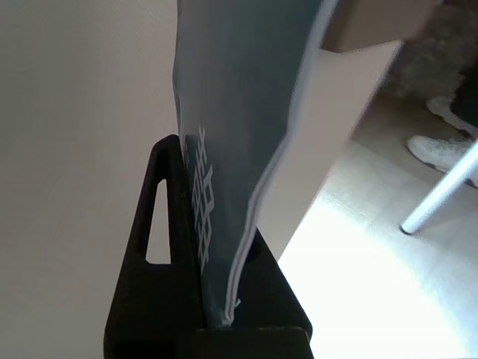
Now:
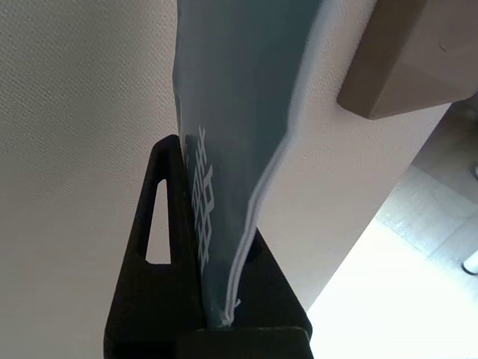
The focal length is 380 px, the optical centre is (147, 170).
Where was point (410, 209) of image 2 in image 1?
[354, 180]
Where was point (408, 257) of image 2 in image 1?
[355, 223]
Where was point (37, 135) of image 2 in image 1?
[60, 51]
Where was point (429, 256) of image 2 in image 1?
[373, 221]
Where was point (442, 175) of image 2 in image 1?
[380, 149]
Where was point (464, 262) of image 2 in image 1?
[402, 223]
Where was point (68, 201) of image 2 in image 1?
[81, 127]
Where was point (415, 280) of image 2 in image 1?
[362, 243]
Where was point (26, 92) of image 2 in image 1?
[56, 3]
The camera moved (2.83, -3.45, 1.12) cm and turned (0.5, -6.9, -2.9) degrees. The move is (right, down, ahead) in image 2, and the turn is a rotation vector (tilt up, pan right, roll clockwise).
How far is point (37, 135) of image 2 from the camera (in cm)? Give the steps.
In image 1: (60, 51)
Lens distortion: small
Corrected for the turn = (60, 51) rotated by (-0.5, 6.9, 2.9) degrees = (113, 54)
Parallax in y = 54 - 135 = -81 px
Pixels from centre = 54 - 170 = -116 px
Depth = (focal length × move down - pixels from centre × move ahead) / parallax = (380 × (-3.45) - (-116) × 1.12) / (-81) = (-1311 - (-129.92)) / (-81) = -1181.08 / (-81) = 14.6 cm
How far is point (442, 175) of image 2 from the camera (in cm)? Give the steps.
In image 1: (380, 149)
Lens distortion: too large to triangulate
Depth ≈ 130.0 cm
